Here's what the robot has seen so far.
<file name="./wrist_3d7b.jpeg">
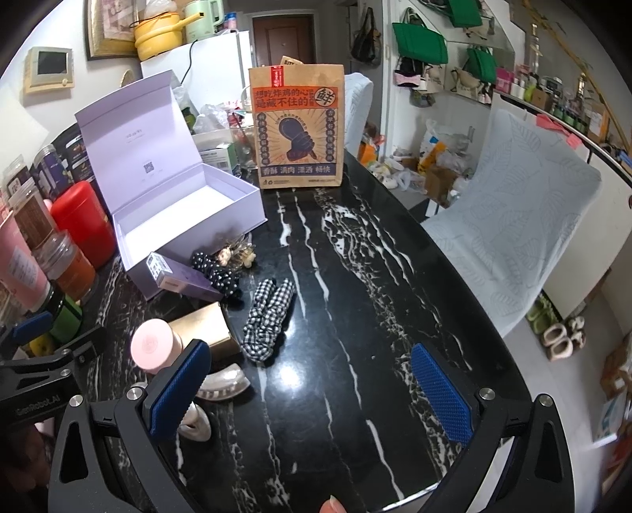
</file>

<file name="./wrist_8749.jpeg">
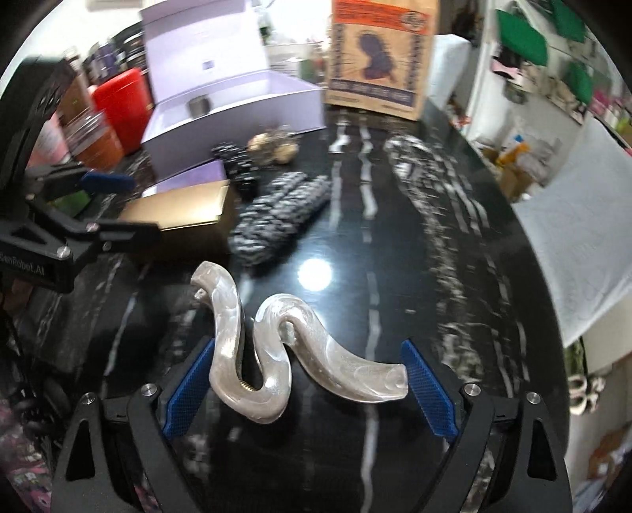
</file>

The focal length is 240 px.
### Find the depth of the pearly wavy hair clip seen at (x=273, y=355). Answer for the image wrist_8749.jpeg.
99 mm

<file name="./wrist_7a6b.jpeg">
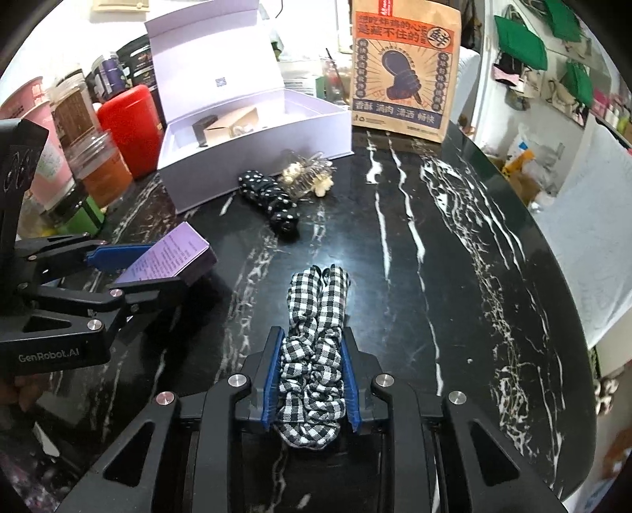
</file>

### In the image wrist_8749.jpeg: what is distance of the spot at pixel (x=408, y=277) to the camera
159 mm

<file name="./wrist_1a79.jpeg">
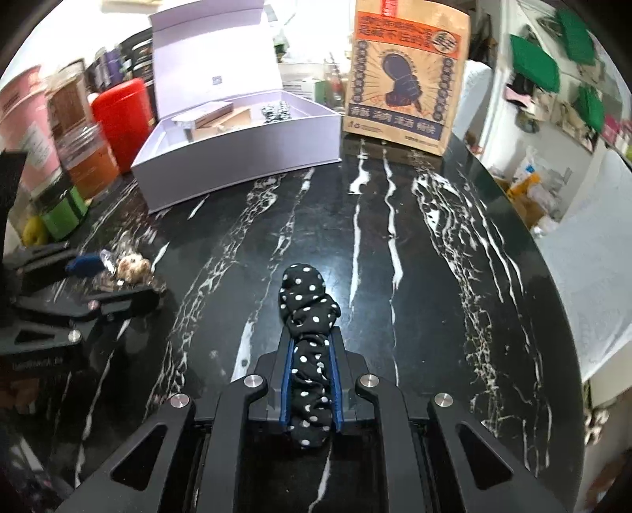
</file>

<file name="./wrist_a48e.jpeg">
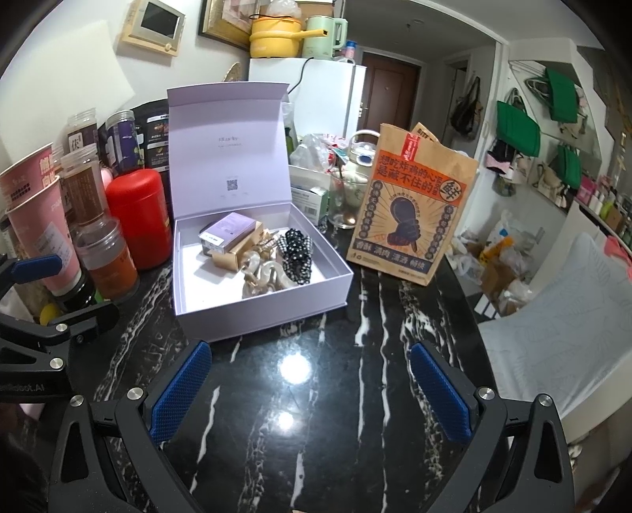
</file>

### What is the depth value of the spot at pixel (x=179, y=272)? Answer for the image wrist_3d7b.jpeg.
232 mm

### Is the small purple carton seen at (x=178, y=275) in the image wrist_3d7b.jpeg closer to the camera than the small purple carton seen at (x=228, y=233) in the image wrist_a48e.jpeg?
yes

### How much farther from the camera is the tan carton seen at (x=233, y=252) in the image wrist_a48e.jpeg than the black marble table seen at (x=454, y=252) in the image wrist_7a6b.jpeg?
167 mm

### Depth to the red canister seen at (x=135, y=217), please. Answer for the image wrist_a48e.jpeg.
288 mm

